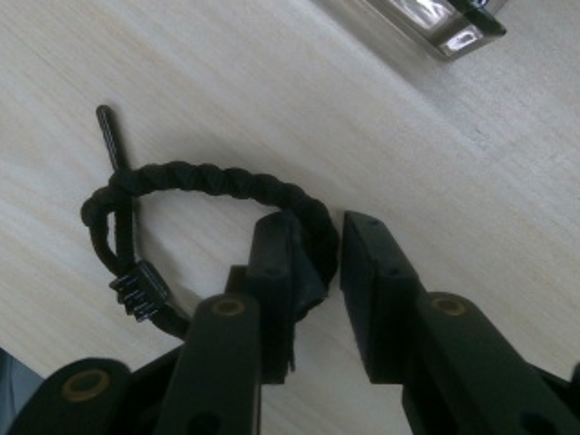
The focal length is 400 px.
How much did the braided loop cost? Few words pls Can't tell from a photo.
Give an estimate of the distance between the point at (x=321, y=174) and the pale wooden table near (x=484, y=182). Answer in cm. ~4.5 cm.
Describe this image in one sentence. A black two-fingered gripper is around part of a black braided cord loop on a pale wood-grain surface, with a shiny clear or metallic object at the top edge.
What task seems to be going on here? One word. Grasping
